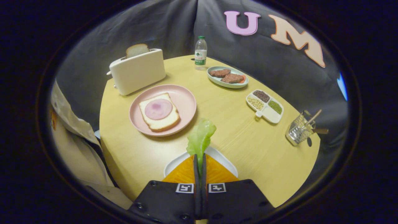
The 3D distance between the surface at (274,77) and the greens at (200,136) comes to 58.5 cm.
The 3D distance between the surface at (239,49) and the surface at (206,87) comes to 44.1 cm.
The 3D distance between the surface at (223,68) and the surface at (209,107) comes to 31.6 cm.
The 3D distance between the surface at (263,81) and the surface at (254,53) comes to 21.5 cm.
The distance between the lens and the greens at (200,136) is 15.0 cm.
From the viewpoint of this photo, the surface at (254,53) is 44.1 cm away.
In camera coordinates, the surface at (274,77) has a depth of 43.8 cm.
